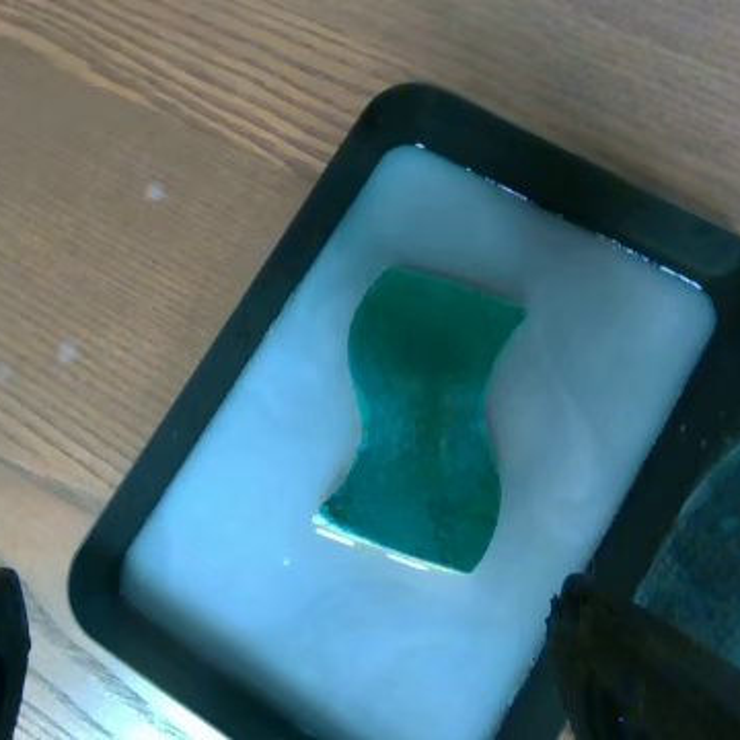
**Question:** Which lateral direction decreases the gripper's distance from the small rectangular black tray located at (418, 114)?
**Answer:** right

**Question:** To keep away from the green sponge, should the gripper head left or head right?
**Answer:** left

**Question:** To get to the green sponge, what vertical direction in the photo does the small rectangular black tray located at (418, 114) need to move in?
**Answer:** down

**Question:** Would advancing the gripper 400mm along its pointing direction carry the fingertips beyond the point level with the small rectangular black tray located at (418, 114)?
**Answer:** yes

